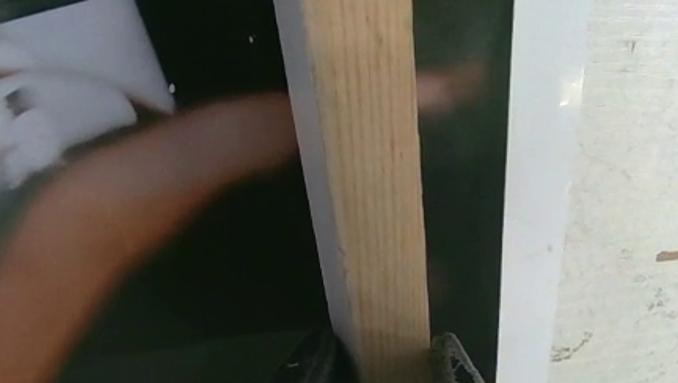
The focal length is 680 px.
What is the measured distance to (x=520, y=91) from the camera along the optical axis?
0.14 metres

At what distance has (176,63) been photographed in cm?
12.1

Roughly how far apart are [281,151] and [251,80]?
15 millimetres

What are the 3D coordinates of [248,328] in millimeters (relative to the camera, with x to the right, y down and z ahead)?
(-20, 31, 154)

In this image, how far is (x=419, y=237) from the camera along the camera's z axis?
0.12 metres

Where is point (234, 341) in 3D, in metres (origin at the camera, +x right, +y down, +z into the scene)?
(-0.023, 0.034, 0.154)

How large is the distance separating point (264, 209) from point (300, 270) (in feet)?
0.06

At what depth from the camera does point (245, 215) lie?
0.456 feet

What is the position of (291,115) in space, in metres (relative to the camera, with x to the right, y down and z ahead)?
(-0.008, -0.014, 0.131)

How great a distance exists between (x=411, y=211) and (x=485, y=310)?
62mm

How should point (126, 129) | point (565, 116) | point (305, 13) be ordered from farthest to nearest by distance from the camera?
point (565, 116)
point (126, 129)
point (305, 13)

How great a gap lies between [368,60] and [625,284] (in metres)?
0.12

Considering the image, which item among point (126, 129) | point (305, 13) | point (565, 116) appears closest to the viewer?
point (305, 13)

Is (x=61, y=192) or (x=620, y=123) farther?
(x=620, y=123)

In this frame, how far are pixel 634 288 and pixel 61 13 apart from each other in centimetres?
15.5

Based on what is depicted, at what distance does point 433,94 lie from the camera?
137 mm

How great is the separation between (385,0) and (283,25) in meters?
0.02

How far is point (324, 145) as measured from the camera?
0.11m

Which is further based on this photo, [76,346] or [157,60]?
[76,346]

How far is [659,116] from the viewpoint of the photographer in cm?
15.6

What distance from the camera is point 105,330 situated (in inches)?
5.65

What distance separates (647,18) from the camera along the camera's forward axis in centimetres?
14.2

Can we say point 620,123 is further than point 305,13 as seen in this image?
Yes
